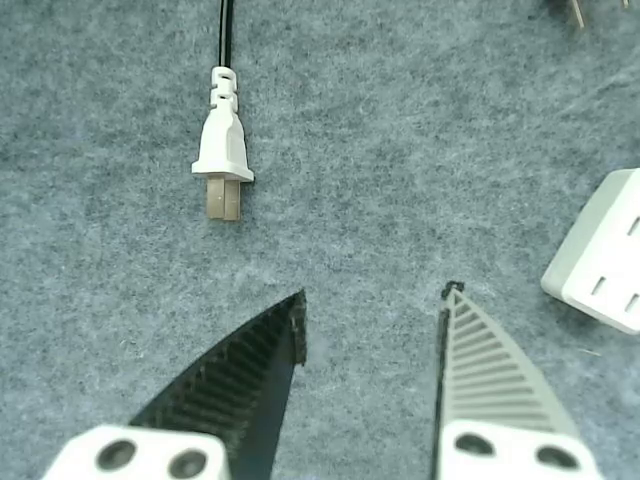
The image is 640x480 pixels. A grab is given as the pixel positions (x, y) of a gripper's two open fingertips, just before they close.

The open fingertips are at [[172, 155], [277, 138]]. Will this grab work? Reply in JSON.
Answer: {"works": true}

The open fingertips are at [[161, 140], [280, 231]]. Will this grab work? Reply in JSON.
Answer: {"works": true}

